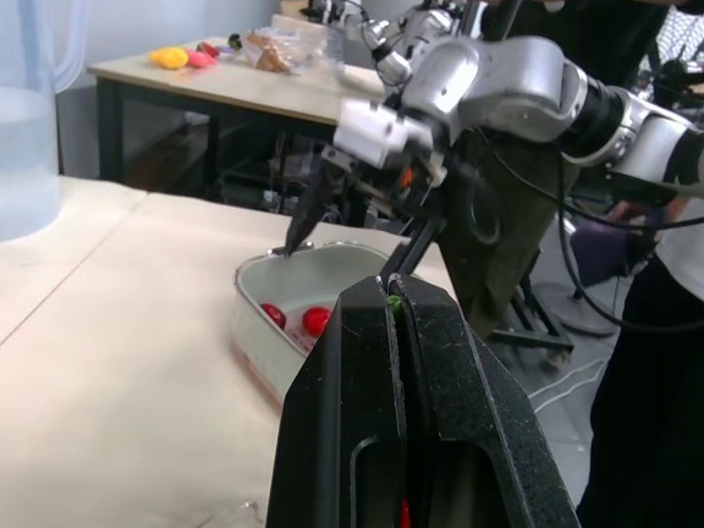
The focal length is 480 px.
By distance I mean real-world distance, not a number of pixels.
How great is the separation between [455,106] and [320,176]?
10.5 cm

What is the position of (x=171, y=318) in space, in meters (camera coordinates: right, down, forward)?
(-0.157, 0.048, 0.417)

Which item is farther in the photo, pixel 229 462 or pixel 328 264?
pixel 328 264

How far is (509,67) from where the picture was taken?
32.1 centimetres

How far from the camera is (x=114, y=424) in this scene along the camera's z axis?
316mm

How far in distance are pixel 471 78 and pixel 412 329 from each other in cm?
30.4

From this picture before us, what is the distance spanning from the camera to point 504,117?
0.331 metres

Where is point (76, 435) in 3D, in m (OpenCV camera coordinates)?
(-0.176, 0.110, 0.303)

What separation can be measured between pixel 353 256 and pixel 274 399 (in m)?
0.147

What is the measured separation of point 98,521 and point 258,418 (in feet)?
0.374

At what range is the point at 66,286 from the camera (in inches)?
16.94

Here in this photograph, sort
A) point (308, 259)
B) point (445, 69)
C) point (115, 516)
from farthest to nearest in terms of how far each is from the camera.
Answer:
point (308, 259)
point (445, 69)
point (115, 516)

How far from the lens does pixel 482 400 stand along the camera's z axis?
0.061 meters

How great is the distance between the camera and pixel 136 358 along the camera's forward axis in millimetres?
370

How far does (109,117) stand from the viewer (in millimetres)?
1160

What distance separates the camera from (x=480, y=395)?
0.062 metres

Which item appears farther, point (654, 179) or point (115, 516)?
point (654, 179)

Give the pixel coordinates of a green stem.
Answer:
(392, 303)
